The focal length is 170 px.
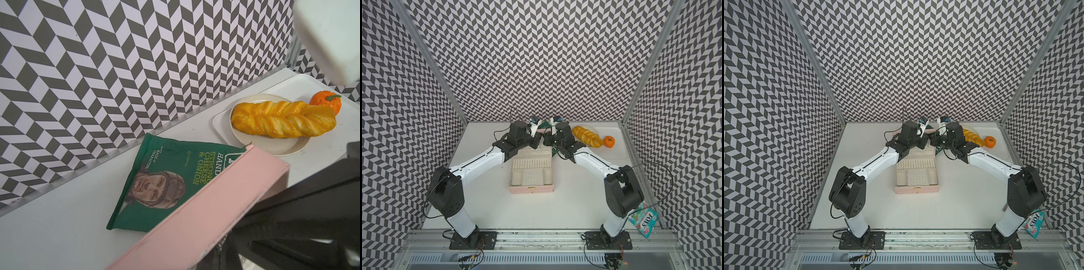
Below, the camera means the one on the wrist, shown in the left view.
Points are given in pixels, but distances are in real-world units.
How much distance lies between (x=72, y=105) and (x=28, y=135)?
85 mm

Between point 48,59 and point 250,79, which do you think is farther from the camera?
point 250,79

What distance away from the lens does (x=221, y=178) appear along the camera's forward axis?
0.318 feet

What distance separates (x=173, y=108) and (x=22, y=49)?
0.265 metres

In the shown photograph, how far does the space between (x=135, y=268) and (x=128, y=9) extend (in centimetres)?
32.0

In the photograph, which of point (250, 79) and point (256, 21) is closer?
point (256, 21)

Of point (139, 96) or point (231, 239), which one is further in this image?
point (139, 96)

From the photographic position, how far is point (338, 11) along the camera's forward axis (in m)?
0.043

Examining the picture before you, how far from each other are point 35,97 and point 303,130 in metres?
0.494

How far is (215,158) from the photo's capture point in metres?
0.343

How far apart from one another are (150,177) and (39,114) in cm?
20.8

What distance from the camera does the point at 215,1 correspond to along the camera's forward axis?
327 mm

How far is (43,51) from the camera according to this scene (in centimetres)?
27.5

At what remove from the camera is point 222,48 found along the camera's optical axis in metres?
0.397

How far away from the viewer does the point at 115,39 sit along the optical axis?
0.300 metres

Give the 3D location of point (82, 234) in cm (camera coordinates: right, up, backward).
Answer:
(-17.4, -17.2, -33.0)

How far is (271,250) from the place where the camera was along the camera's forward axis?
83mm

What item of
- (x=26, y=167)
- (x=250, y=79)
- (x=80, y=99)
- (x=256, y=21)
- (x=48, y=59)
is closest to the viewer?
(x=48, y=59)

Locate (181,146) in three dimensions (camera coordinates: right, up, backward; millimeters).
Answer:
(7, -26, -388)

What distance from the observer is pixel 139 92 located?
0.374 m

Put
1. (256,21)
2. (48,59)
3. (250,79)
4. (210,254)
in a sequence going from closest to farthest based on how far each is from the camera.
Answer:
1. (210,254)
2. (48,59)
3. (256,21)
4. (250,79)

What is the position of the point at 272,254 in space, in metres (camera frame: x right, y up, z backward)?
(0.052, -0.063, -0.082)

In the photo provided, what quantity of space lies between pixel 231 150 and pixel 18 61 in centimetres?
35.9
